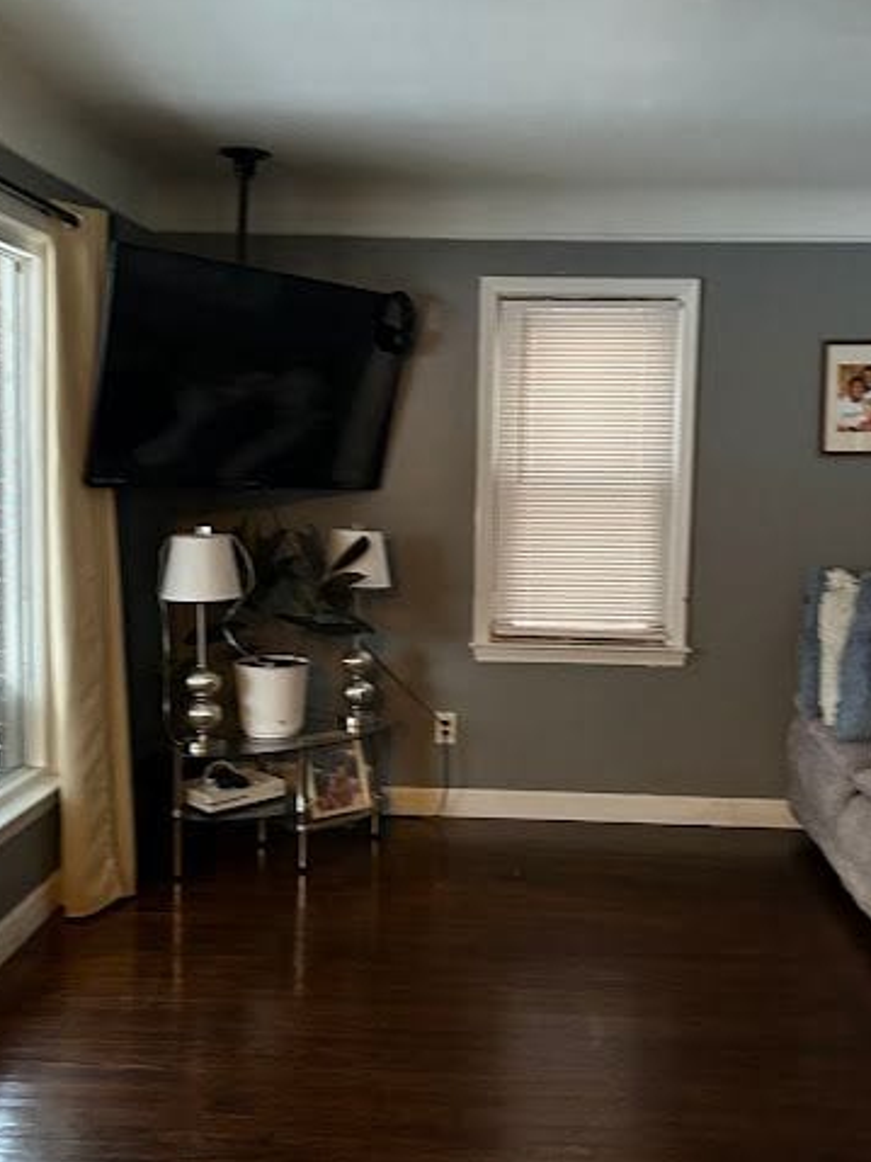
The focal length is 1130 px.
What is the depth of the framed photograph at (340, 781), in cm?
391.0
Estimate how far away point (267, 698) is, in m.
3.727
